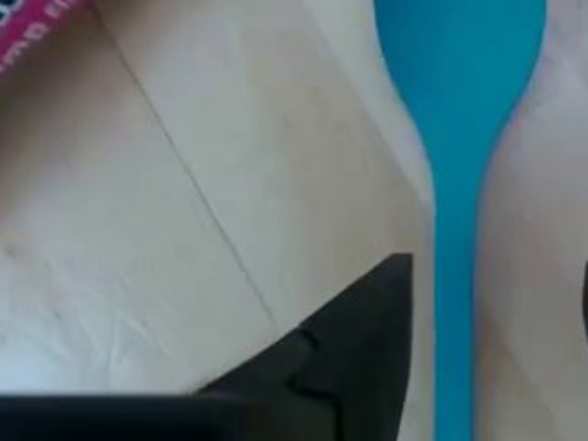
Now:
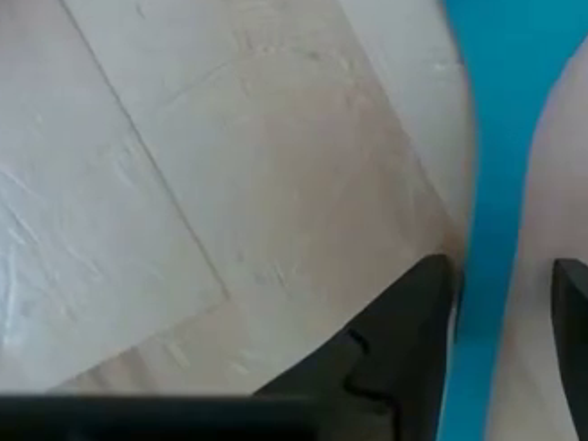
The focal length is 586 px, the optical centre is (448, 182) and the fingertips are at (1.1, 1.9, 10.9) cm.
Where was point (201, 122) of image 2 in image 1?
[253, 187]
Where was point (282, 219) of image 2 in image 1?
[318, 261]
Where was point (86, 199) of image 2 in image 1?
[169, 257]
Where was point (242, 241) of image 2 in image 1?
[289, 280]
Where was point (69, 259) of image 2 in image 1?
[156, 305]
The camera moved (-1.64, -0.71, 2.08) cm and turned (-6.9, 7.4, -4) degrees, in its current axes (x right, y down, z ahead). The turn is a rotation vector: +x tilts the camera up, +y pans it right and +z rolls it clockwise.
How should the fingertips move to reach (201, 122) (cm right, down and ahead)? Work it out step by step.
In image 1: (253, 187)
Lens distortion: small
With the camera's turn undone = (253, 187) rotated by (6.9, -7.4, 4) degrees = (165, 97)
Parallax in x = 165 - 201 = -36 px
Pixels from centre = 165 - 448 = -283 px
Depth = (focal length · move right - pixels from centre · move ahead) / parallax = (586 · (-1.64) - (-283) · 2.08) / (-36) = (-961.04 - (-588.64)) / (-36) = -372.4 / (-36) = 10.3 cm
Right of the camera = (x - centre x) · depth / focal length = (201 - 448) · 10.3 / 586 = -4.3 cm
Down from the camera = (y - centre y) · depth / focal length = (122 - 182) · 10.3 / 586 = -1.1 cm
From the fingertips = (right, down, depth) - fingertips = (-4.3, -1.1, 10.3) - (1.1, 1.9, 10.9) = (-5.4, -3.0, -0.6) cm
Is that point where the fingertips would close? no
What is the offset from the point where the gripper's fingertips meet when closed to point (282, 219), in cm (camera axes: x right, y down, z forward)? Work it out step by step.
In image 1: (318, 261)
Lens distortion: small
With the camera's turn undone = (318, 261) rotated by (6.9, -7.4, 4) degrees = (234, 179)
Parallax in x = 234 - 282 = -48 px
Pixels from centre = 234 - 448 = -214 px
Depth = (focal length · move right - pixels from centre · move ahead) / parallax = (586 · (-1.64) - (-214) · 2.08) / (-48) = (-961.04 - (-445.12)) / (-48) = -515.92 / (-48) = 10.7 cm
Right of the camera = (x - centre x) · depth / focal length = (282 - 448) · 10.7 / 586 = -3.0 cm
Down from the camera = (y - centre y) · depth / focal length = (219 - 182) · 10.7 / 586 = 0.7 cm
From the fingertips = (right, down, depth) - fingertips = (-3.0, 0.7, 10.7) - (1.1, 1.9, 10.9) = (-4.1, -1.2, -0.2) cm
Is that point where the fingertips would close? maybe
